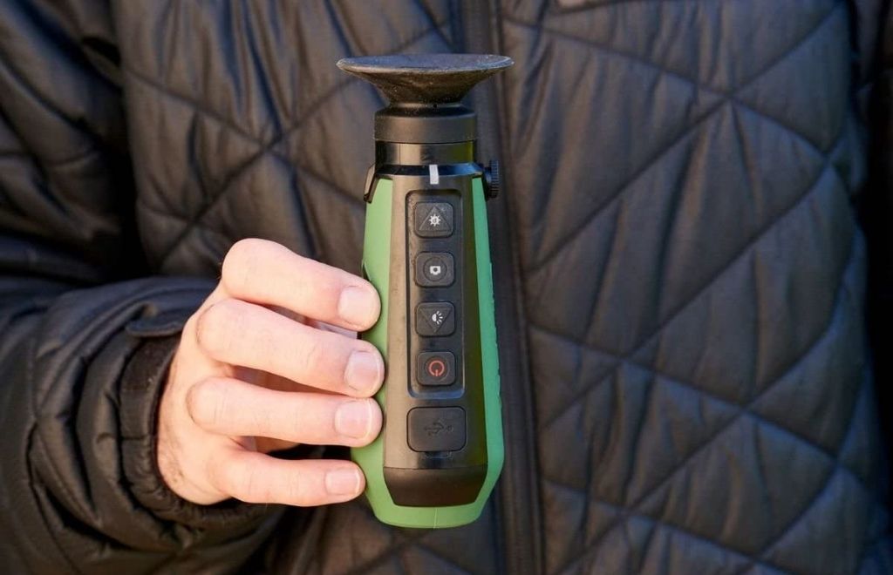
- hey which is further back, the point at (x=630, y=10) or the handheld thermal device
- The point at (x=630, y=10) is farther.
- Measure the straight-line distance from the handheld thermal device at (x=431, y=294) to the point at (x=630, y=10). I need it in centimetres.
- Roughly 19.4 cm.
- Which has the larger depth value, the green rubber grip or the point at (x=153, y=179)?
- The point at (x=153, y=179) is deeper.
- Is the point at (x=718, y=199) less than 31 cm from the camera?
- No.
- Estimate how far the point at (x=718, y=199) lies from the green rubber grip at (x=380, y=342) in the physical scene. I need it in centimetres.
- Roughly 20.1 cm.
